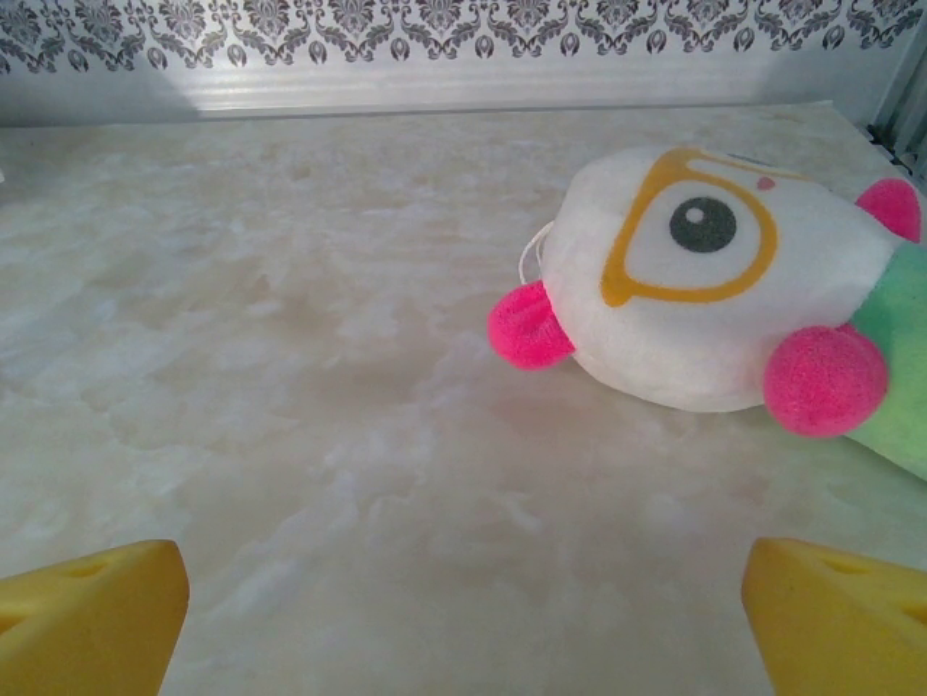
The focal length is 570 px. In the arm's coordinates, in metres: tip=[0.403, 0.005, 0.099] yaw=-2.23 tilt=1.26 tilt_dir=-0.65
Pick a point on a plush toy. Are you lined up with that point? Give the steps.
Plush toy: pixel (695, 277)
Going straight down, the gripper lands: below the picture
Error right in the picture: about 0.070 m
Error up in the picture: about 0.100 m
Picture right, in the arm's axes = (cos(yaw), sin(yaw)) = (cos(-2.23), sin(-2.23)) = (-0.612, -0.790)
Picture up, in the arm's axes = (-sin(yaw), cos(yaw)) = (0.790, -0.612)
Move = error right * picture right + error up * picture up = 0.070 * (-0.612, -0.790) + 0.100 * (0.790, -0.612) = (0.036, -0.117) m
Goal = tip + move = (0.403, 0.005) + (0.036, -0.117) = (0.439, -0.112) m
Distance to move = sqrt(0.036^2 + (-0.117)^2) = 0.122 m
Lined up (within 0.02 m)? 0.122 >= 0.02, so no
